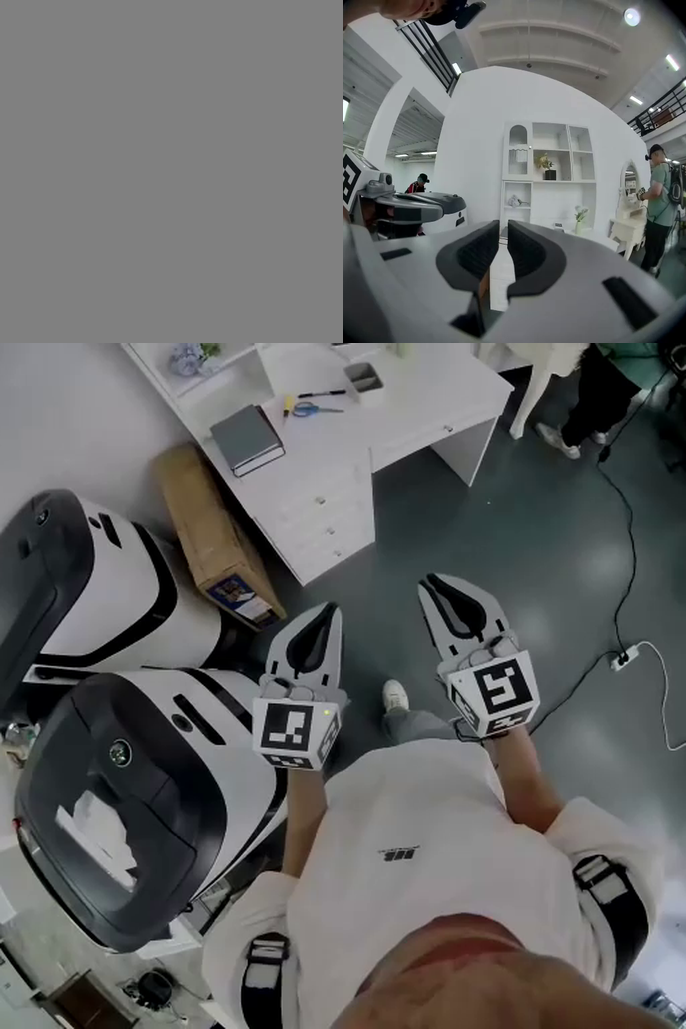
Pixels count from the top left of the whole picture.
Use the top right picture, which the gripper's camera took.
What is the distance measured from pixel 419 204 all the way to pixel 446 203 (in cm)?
79.3

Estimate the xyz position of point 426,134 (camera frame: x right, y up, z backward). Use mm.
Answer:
(-2640, 1148, -2306)

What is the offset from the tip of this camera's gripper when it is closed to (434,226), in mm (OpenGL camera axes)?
(-662, -432, -547)

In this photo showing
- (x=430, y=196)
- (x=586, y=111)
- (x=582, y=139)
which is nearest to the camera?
(x=430, y=196)

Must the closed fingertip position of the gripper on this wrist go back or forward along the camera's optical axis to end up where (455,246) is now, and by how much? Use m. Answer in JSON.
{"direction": "back", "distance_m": 0.057}

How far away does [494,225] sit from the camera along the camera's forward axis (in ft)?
0.328

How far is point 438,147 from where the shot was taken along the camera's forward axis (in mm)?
1360

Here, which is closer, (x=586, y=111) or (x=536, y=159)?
(x=536, y=159)

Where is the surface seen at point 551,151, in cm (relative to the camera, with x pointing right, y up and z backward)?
(39.1, 20.9, -105.2)

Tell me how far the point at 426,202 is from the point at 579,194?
1.455 meters

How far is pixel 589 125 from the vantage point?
1297 mm

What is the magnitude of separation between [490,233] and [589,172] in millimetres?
1304

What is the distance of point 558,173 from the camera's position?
3.983ft

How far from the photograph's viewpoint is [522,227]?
0.096m

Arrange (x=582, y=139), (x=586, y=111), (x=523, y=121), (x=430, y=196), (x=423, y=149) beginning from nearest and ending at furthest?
(x=430, y=196) < (x=523, y=121) < (x=582, y=139) < (x=586, y=111) < (x=423, y=149)

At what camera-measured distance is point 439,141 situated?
137.3 cm

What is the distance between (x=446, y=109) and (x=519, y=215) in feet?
7.059

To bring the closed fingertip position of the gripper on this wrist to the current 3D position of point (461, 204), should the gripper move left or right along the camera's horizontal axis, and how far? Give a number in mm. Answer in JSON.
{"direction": "left", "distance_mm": 520}

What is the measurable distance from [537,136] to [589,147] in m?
0.655

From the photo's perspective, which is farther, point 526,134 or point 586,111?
point 586,111

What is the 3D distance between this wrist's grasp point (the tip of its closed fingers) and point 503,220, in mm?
968

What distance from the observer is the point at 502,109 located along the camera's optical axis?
54.04 inches

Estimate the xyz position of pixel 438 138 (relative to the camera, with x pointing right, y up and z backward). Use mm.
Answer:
(-2539, 1103, -2740)

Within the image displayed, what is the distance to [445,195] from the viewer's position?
33.35 inches

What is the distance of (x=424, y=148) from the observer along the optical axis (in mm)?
3046

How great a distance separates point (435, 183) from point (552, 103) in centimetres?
217.0

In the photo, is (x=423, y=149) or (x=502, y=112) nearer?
(x=502, y=112)
